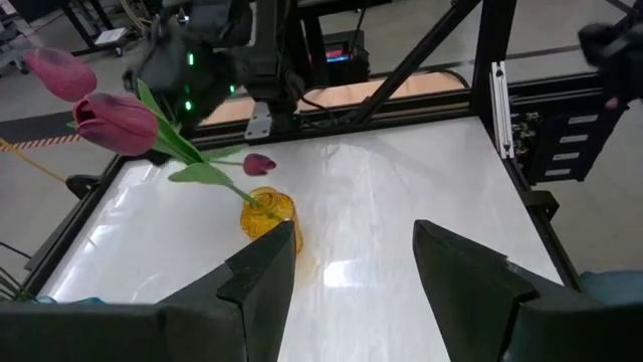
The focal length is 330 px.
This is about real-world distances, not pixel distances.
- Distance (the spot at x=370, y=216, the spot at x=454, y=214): 11.8 cm
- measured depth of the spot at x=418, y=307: 37.7 cm
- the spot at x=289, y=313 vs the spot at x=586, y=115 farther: the spot at x=586, y=115
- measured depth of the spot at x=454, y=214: 45.6 cm
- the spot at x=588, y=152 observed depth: 62.5 cm
